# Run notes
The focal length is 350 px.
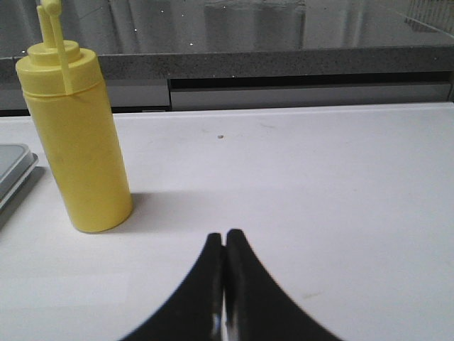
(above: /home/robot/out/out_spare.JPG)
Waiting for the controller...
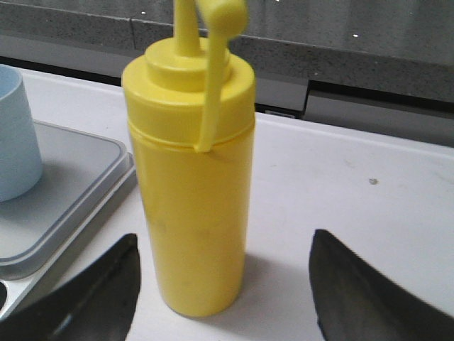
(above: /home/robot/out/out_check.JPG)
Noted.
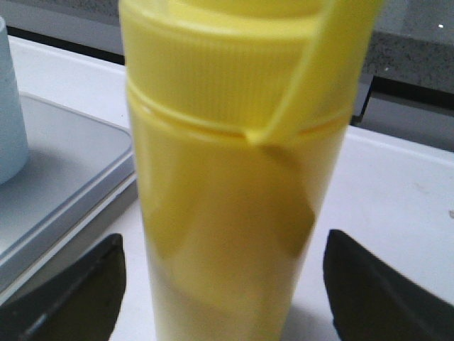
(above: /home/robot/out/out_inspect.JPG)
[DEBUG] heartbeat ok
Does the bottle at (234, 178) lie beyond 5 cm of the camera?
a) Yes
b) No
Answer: a
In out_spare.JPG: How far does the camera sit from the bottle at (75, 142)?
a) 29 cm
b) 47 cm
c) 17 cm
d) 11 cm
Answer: a
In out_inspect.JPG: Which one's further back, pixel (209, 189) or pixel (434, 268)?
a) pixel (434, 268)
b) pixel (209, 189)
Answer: a
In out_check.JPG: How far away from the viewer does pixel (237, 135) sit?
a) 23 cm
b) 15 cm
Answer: b
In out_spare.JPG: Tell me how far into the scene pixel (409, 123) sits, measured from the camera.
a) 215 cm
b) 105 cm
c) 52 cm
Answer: c
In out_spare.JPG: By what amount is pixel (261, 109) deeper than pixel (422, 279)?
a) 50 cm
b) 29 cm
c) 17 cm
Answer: b
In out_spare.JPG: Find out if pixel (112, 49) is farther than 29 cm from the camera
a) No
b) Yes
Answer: b
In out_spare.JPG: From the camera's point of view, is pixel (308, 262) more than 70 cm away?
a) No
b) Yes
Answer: a
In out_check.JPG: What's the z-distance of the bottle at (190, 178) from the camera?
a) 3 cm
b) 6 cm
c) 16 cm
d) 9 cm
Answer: c
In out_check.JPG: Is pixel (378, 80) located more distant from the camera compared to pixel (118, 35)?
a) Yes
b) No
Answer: b
